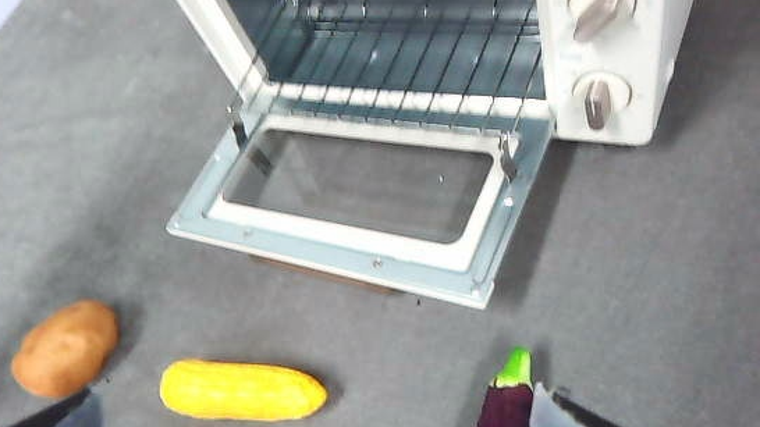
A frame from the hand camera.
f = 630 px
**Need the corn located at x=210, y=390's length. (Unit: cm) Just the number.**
13.0

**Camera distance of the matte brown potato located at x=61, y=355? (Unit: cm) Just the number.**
51.4

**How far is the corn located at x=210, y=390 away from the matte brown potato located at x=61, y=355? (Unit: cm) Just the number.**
14.3

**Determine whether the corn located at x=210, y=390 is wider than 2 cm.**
yes

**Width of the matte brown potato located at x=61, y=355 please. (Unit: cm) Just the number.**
6.3

